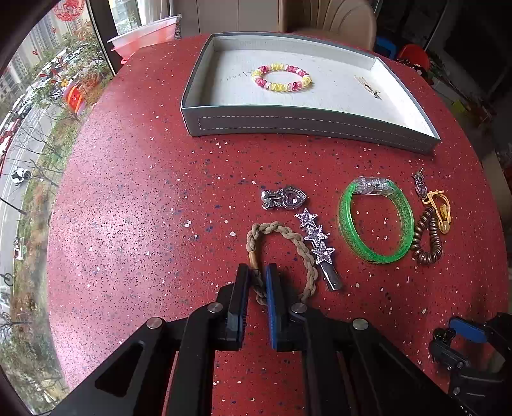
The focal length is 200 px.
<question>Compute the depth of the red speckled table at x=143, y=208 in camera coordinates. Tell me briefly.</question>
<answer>Looks like 13.9 cm.</answer>
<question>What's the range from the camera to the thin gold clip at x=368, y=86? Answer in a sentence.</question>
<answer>It's roughly 21.8 cm from the lens.</answer>
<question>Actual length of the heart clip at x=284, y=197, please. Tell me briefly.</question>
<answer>About 3.6 cm.</answer>
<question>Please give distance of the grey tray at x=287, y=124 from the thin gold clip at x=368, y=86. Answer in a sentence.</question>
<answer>It's about 19.9 cm.</answer>
